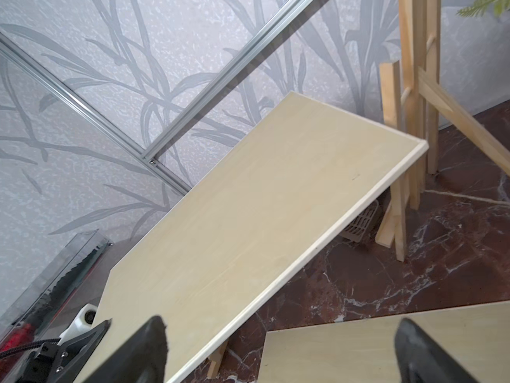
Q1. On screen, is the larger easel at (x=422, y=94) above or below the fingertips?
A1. above

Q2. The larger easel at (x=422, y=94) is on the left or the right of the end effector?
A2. right

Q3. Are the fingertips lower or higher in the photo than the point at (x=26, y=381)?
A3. higher

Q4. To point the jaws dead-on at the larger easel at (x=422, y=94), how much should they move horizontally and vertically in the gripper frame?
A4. 16.0 cm right and 3.5 cm up

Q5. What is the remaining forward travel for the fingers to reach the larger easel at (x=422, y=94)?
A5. 24.0 cm

